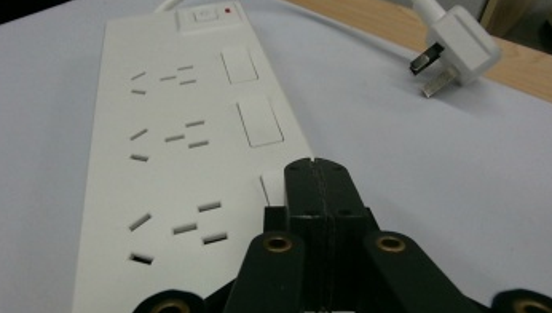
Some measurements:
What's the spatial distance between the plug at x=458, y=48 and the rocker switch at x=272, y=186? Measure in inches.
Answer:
around 4.8 inches
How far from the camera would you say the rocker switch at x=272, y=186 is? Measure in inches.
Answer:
around 4.8 inches
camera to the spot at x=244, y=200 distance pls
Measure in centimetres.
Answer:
around 11.8 centimetres
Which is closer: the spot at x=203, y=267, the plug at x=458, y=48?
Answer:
the spot at x=203, y=267
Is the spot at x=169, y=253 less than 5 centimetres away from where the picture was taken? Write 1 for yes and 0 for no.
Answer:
0
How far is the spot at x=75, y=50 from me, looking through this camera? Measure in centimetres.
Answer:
around 24.3 centimetres
